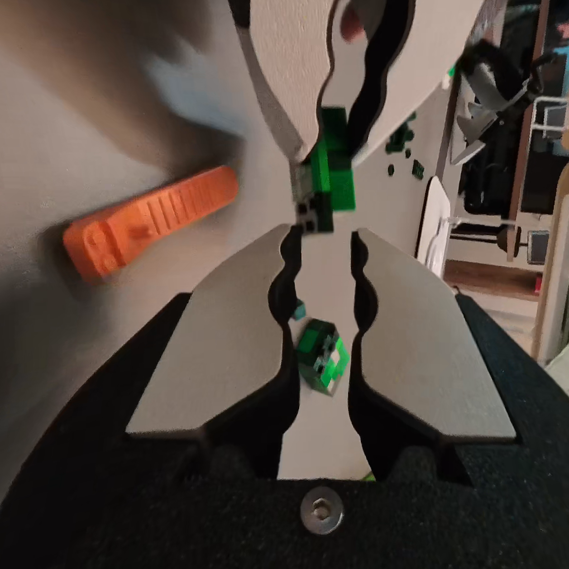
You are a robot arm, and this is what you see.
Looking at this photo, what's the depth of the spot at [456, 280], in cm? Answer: The spot at [456, 280] lies at roughly 238.0 cm from the camera.
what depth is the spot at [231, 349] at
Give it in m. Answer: The camera sees the spot at [231, 349] at a depth of 0.081 m.
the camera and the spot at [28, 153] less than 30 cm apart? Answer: yes
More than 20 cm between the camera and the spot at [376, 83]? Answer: no
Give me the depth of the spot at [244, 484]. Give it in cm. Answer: Looking through the camera, the spot at [244, 484] is about 5.5 cm away.
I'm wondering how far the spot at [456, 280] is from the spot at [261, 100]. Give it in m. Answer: The estimated distance from the spot at [456, 280] to the spot at [261, 100] is 2.563 m.
